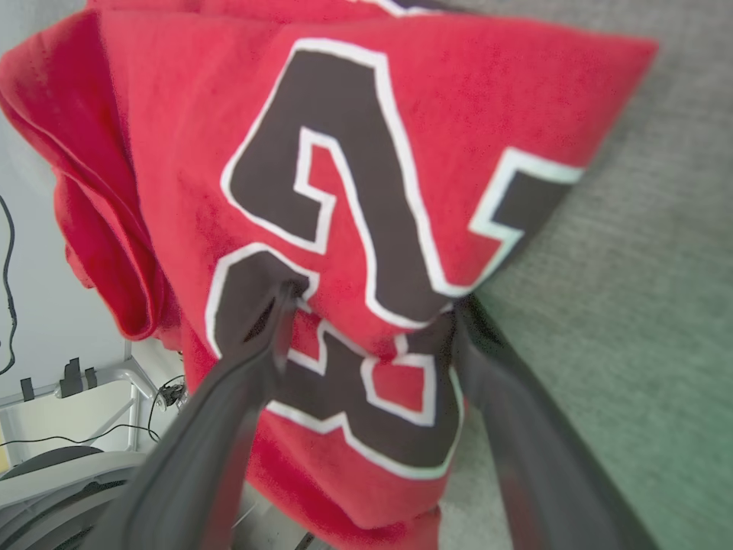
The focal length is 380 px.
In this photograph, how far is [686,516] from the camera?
0.07 metres

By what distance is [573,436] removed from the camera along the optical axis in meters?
0.06

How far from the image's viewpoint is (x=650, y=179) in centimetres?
6.5

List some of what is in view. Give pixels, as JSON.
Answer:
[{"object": "garment", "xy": [335, 114]}]

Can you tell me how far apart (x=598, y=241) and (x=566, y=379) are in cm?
3.1

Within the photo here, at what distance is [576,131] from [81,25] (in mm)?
169

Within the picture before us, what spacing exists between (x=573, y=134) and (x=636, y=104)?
1.4cm

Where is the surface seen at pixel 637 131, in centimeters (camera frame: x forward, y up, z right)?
(6.4, 2.5, 4.7)

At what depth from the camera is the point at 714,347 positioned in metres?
0.07

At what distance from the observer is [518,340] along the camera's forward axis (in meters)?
0.09

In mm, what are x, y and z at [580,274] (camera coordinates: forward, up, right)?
(75, 0, 43)

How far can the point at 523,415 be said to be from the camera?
2.69 inches

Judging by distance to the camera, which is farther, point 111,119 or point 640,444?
point 111,119

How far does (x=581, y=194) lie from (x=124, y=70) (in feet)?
0.49

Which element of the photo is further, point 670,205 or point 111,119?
point 111,119

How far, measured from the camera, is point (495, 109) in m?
0.07

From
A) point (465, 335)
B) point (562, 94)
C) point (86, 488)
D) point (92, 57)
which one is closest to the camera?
point (562, 94)

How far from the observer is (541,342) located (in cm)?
8.3
